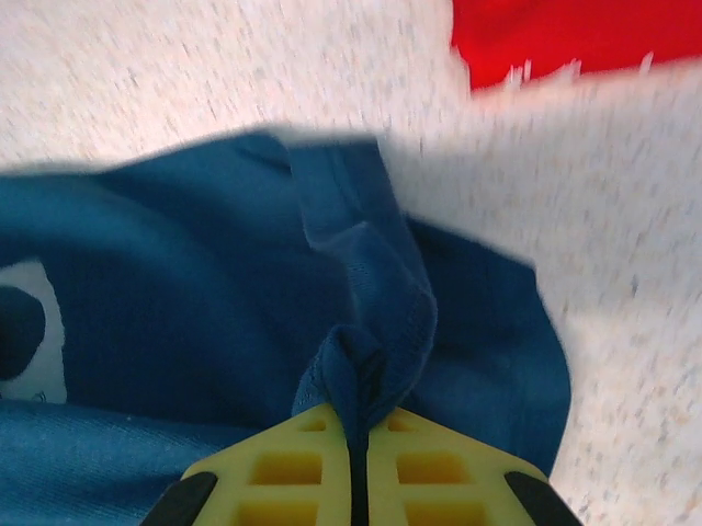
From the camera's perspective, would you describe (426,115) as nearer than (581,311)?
No

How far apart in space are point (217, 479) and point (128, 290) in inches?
8.35

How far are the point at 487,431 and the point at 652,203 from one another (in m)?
0.135

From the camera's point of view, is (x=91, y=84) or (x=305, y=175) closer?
(x=305, y=175)

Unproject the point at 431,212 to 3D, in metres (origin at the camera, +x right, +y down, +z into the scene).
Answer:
(0.043, -0.030, 0.233)

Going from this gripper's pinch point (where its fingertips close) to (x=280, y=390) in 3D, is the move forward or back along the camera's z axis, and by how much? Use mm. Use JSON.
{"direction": "forward", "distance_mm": 121}

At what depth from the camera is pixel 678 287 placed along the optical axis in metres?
0.194

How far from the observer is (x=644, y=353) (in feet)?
0.630

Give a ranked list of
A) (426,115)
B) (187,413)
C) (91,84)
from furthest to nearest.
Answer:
(91,84)
(426,115)
(187,413)

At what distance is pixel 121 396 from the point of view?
230 mm

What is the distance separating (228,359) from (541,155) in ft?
0.640

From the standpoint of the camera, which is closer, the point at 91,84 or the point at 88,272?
the point at 88,272

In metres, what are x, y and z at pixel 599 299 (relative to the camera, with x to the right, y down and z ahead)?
(0.117, 0.015, 0.202)

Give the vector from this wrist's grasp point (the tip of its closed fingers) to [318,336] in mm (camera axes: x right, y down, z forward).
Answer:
(-19, 1, 126)

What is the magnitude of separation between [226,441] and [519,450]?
0.419 feet

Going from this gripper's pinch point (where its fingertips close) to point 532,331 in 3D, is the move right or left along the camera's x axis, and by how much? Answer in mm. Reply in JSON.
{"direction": "right", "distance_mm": 84}

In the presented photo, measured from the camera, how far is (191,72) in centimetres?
30.0

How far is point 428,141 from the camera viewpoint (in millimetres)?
242

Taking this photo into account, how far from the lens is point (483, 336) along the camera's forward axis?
0.678ft

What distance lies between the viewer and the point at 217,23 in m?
0.305

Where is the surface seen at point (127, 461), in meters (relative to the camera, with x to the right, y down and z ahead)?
(-0.094, 0.081, 0.177)

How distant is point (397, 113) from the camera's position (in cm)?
25.1

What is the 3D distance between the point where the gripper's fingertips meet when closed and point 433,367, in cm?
11.7

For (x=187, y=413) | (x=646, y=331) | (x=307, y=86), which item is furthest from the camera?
(x=307, y=86)

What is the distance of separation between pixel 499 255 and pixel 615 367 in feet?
0.238

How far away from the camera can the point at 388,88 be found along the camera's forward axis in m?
0.257

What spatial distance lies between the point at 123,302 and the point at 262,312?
84mm
